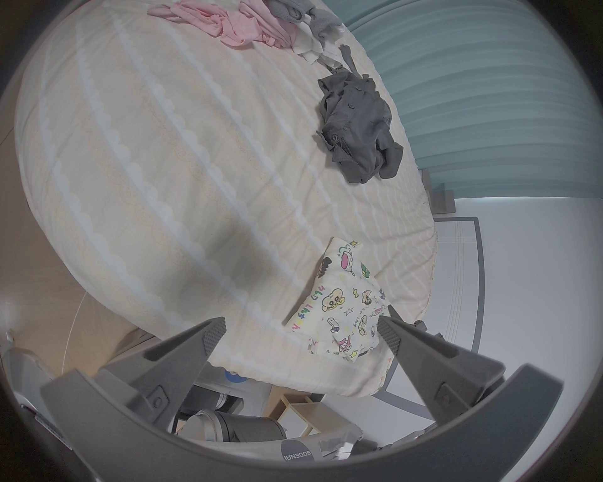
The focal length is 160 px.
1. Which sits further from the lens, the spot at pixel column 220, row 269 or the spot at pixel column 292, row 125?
The more distant is the spot at pixel column 292, row 125.
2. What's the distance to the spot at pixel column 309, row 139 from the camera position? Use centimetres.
Its depth is about 28.0 centimetres.
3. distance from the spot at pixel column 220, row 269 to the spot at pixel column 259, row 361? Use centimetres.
Straight line: 16.5 centimetres.
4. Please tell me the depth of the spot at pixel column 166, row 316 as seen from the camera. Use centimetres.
The camera is 14.2 centimetres from the spot at pixel column 166, row 316.
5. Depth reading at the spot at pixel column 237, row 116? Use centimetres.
Roughly 19.1 centimetres.
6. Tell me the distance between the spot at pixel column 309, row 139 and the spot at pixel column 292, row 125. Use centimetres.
About 4.4 centimetres, straight-line.
